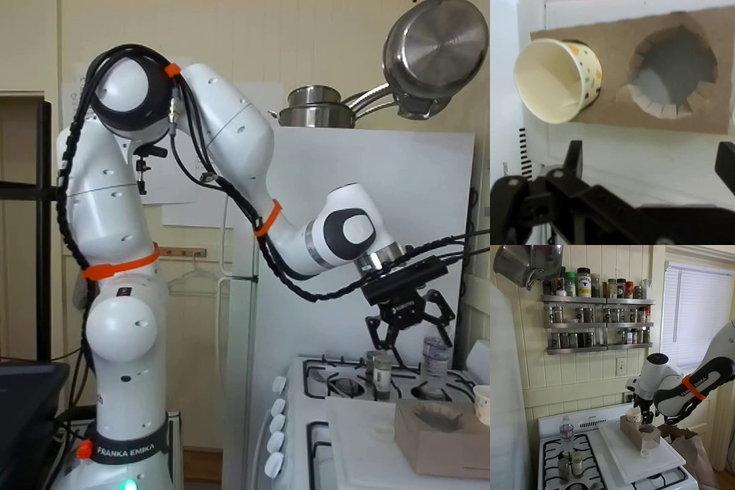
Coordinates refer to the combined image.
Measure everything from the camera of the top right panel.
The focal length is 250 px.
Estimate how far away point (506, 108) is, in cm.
42.5
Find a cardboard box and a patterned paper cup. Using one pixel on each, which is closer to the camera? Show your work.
Cardboard box: pixel (614, 68), depth ≈ 25.6 cm
Patterned paper cup: pixel (548, 82), depth ≈ 28.9 cm
Depths: 25.6 < 28.9
Answer: cardboard box
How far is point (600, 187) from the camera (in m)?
0.097
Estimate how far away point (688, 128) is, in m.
0.237
